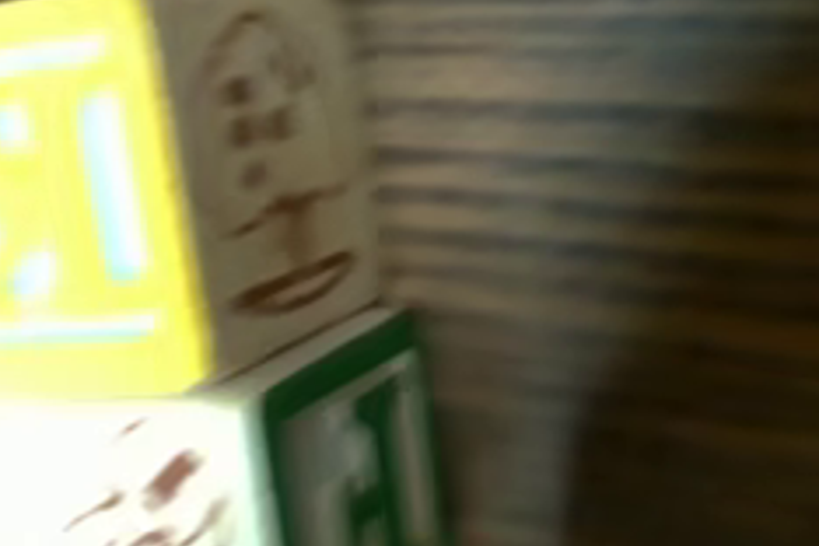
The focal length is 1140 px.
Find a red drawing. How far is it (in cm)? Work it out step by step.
Location: (260, 89)
Opposite edges: (252, 11), (300, 305)
Size in the image = √((300 − 252)² + (305 − 11)²) = 298 px
Actual size ≈ 2.4 cm
Distance = focal length × actual size / size in the image = 1140 × 2.4 / 298 = 9.2 cm
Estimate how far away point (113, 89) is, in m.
0.08
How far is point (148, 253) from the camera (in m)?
0.08
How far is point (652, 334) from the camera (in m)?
0.10
